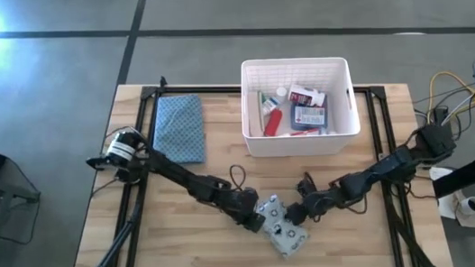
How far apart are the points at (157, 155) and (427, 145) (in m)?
0.65
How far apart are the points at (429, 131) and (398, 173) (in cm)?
24.8
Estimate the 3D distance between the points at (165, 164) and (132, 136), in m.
0.11
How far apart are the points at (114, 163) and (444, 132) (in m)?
0.77
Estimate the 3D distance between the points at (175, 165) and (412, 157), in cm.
57.4
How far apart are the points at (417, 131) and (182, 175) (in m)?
0.59
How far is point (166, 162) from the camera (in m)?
0.70
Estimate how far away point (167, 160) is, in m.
0.71
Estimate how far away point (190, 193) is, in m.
0.79
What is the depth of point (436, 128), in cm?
67.3
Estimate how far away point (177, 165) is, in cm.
72.8
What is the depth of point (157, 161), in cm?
68.5
